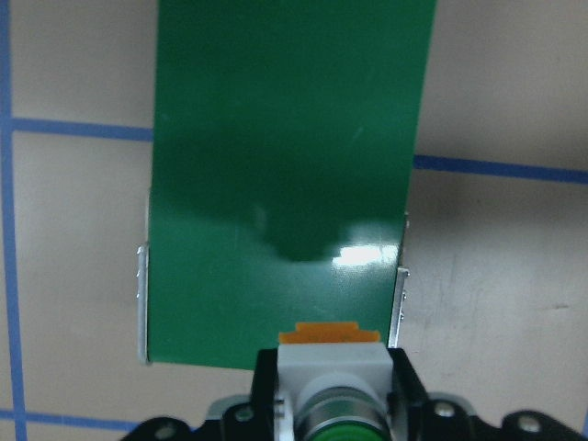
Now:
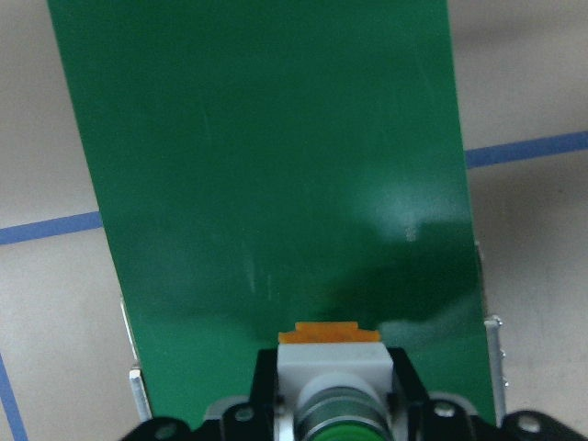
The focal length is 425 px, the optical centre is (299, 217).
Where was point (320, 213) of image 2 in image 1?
[308, 164]
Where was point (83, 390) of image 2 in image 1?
[78, 267]
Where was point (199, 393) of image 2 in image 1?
[189, 272]
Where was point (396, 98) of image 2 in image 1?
[379, 100]
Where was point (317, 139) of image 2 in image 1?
[320, 113]
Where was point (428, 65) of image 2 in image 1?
[405, 84]
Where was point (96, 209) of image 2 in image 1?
[129, 125]
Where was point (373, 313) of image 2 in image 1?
[326, 243]
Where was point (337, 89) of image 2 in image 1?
[342, 83]
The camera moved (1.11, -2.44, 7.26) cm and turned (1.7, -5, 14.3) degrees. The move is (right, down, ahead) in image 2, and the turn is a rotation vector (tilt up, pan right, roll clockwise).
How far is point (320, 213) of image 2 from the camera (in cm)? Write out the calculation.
Match in image 1: (308, 164)
Lens distortion: small
Corrected for the turn = (308, 164) rotated by (-1.7, 5, -14.3) degrees = (333, 171)
Parallax in y = 171 - 213 = -42 px
Pixels from centre = 171 - 217 = -46 px
Depth = (focal length * move down - pixels from centre * move ahead) / parallax = (425 * (-2.44) - (-46) * 7.26) / (-42) = (-1037 - (-333.96)) / (-42) = -703.04 / (-42) = 16.7 cm
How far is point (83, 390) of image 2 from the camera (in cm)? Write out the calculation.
Match in image 1: (78, 267)
Lens distortion: small
Corrected for the turn = (78, 267) rotated by (-1.7, 5, -14.3) degrees = (142, 324)
Parallax in y = 324 - 390 = -66 px
Pixels from centre = 324 - 217 = 107 px
Depth = (focal length * move down - pixels from centre * move ahead) / parallax = (425 * (-2.44) - 107 * 7.26) / (-66) = (-1037 - 776.82) / (-66) = -1813.82 / (-66) = 27.5 cm
